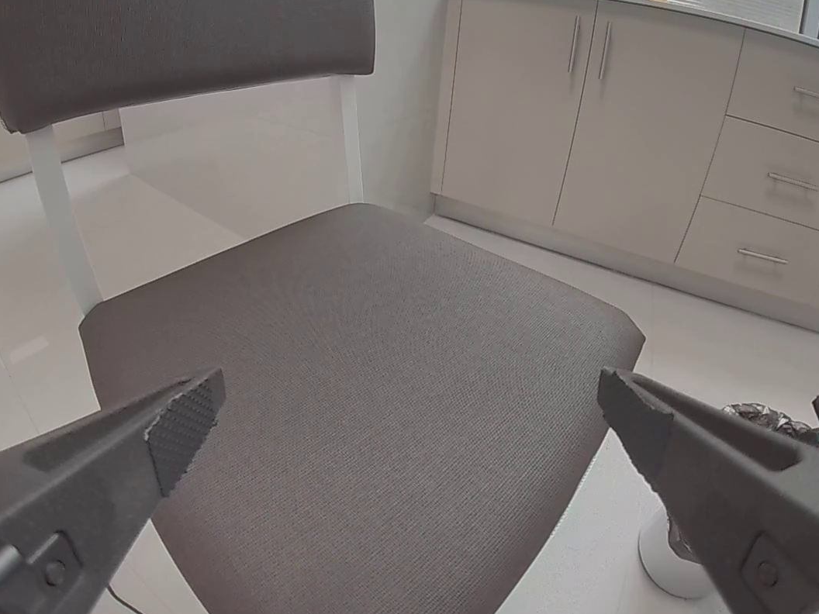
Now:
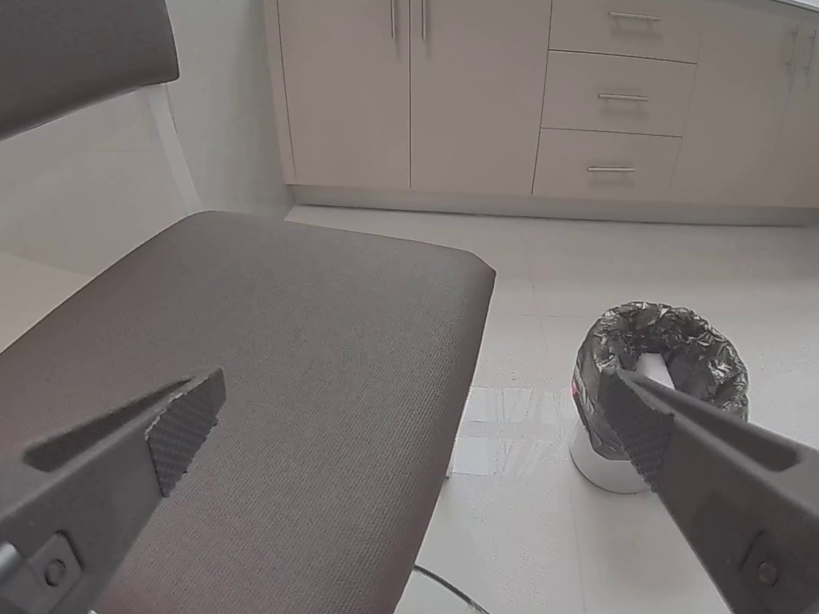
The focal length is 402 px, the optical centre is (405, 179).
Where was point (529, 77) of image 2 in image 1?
[699, 139]
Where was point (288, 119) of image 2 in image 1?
[447, 131]
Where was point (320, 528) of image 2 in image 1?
[430, 545]
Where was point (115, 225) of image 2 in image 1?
[264, 192]
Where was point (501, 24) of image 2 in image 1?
[681, 78]
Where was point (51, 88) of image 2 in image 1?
[258, 58]
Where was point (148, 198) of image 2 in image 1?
[303, 175]
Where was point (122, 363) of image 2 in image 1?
[268, 328]
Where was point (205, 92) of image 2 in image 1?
[377, 89]
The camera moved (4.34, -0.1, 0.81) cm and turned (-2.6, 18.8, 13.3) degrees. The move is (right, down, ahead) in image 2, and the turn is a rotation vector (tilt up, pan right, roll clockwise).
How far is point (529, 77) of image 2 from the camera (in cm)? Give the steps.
Same point in image 1: (699, 139)
Lens distortion: too large to triangulate
Estimated depth ≈ 105.9 cm
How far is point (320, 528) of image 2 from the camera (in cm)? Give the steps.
Same point in image 1: (430, 545)
Lens distortion: too large to triangulate
Estimated depth ≈ 16.1 cm
